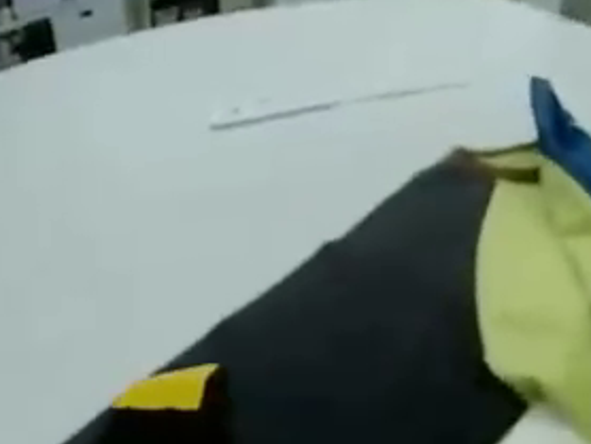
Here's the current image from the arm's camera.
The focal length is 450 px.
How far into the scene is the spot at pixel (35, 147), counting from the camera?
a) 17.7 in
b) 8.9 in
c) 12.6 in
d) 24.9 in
a
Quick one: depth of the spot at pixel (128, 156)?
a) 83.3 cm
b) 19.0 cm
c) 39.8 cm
c
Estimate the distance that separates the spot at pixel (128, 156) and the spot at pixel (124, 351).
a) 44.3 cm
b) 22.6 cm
b
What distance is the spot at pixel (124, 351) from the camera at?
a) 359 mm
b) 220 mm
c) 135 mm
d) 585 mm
b
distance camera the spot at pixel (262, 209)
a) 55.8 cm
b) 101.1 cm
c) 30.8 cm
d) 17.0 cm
c
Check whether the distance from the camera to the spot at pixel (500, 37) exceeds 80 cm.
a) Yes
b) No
b
